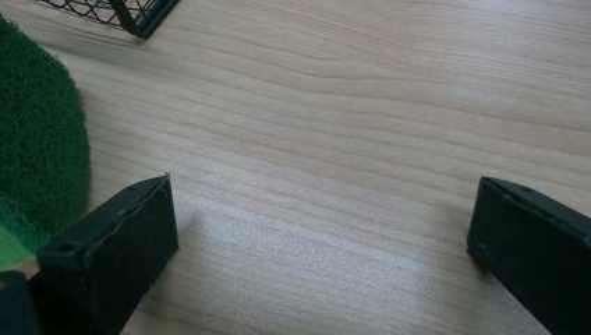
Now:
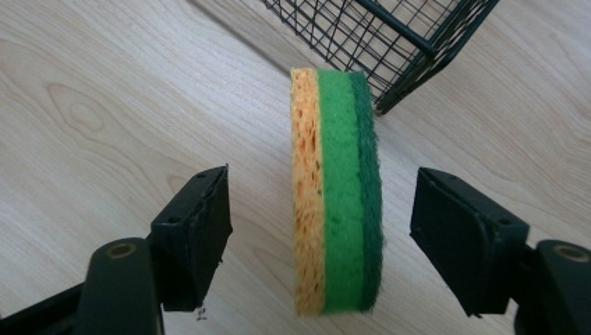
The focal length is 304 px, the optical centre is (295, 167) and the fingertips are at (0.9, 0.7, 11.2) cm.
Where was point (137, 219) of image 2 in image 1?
out of view
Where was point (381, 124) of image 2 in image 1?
[144, 52]
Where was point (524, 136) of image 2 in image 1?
[338, 14]
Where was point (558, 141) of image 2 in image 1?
[380, 9]
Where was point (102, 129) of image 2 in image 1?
out of view
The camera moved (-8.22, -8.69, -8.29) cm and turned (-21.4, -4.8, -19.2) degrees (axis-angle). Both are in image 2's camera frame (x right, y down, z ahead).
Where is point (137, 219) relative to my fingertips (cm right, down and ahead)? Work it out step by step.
Match in image 1: out of view, so can't triangulate
Depth ≈ 18.4 cm
Right of the camera = (x - centre x) · depth / focal length = (137 - 295) · 18.4 / 304 = -9.6 cm
Down from the camera = (y - centre y) · depth / focal length = (219 - 167) · 18.4 / 304 = 3.1 cm
From the fingertips = (right, down, depth) - fingertips = (-9.6, 3.1, 18.4) - (0.9, 0.7, 11.2) = (-10.5, 2.4, 7.2) cm
Would the fingertips close on that exact spot? no
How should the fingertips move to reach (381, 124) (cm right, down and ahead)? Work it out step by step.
Match in image 1: (144, 52)
Lens distortion: small
With the camera's turn undone = (144, 52) rotated by (21.4, 4.8, 19.2) degrees = (215, -154)
Shift in y = -154 - 124 = -278 px
Pixels from centre = -154 - 167 = -321 px
Depth = (focal length · move down - pixels from centre · move ahead) / shift = (304 · (-8.69) - (-321) · (-8.29)) / (-278) = (-2641.76 - 2661.09) / (-278) = -5302.85 / (-278) = 19.1 cm
Right of the camera = (x - centre x) · depth / focal length = (381 - 295) · 19.1 / 304 = 5.4 cm
Down from the camera = (y - centre y) · depth / focal length = (124 - 167) · 19.1 / 304 = -2.7 cm
From the fingertips = (right, down, depth) - fingertips = (5.4, -2.7, 19.1) - (0.9, 0.7, 11.2) = (4.5, -3.4, 7.9) cm
Would the fingertips close on that exact spot? no
